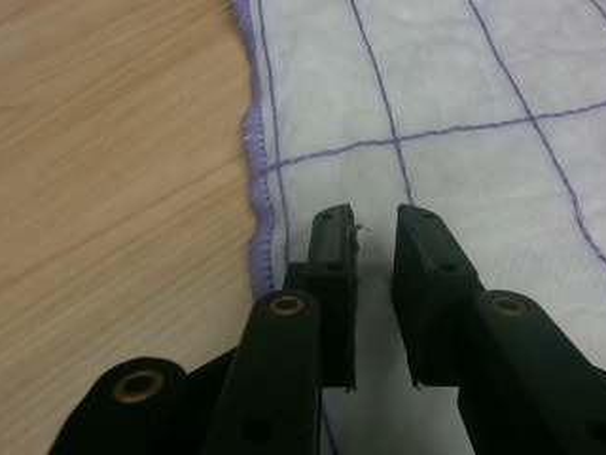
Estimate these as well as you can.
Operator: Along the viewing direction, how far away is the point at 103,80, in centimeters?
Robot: 15
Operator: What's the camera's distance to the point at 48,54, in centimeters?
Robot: 16
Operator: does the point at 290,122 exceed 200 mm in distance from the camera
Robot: No
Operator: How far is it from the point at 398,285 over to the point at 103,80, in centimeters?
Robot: 13
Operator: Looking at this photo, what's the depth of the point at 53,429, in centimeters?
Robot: 10
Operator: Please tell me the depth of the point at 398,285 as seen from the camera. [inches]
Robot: 4
